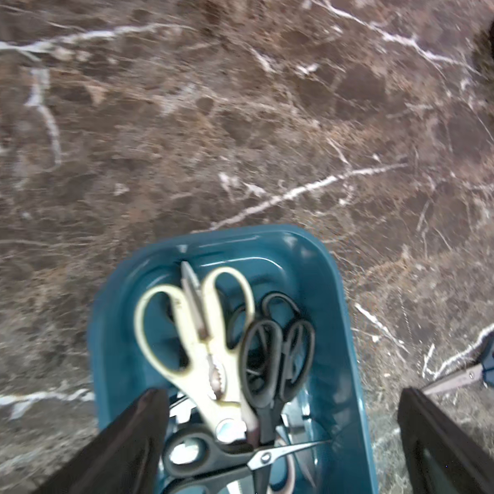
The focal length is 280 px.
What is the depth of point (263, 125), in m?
0.271
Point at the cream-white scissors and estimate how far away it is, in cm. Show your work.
Location: (199, 318)
Edge pixels: (139, 347), (238, 354)
Size in the image = √((238 − 139)² + (354 − 347)²) = 99 px
Real size ≈ 6.8 cm
Distance = focal length × real size / size in the image = 280 × 6.8 / 99 = 19.2 cm
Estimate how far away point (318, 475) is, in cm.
24.8
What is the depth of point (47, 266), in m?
0.198
